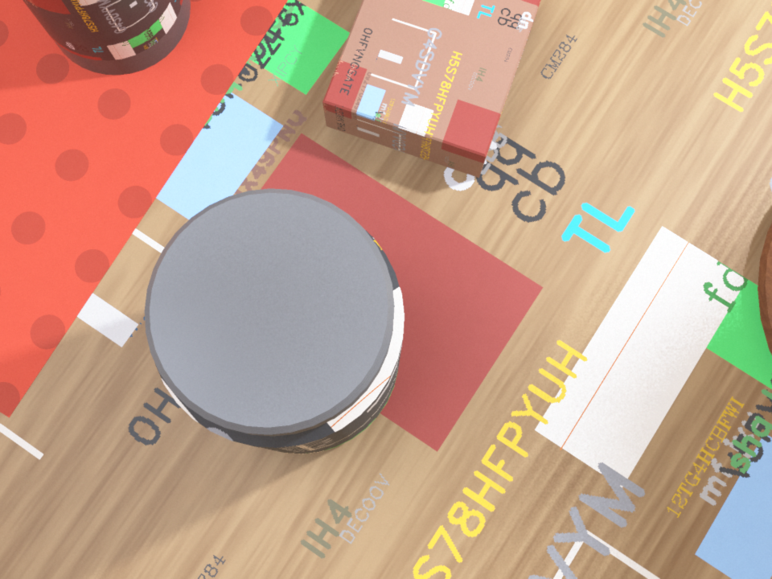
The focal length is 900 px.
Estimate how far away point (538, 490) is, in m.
0.374
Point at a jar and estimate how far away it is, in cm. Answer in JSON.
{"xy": [276, 322], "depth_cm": 26.9}
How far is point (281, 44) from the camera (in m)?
0.413
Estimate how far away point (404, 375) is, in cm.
38.3
